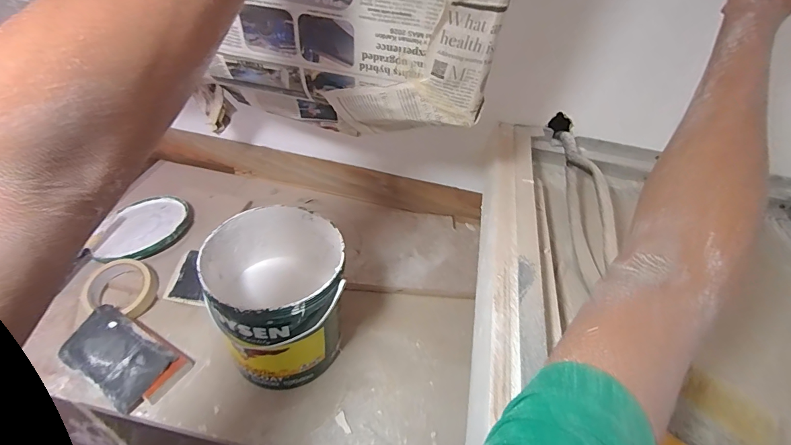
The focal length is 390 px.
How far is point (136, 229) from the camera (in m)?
0.678
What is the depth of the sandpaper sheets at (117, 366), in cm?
54.1
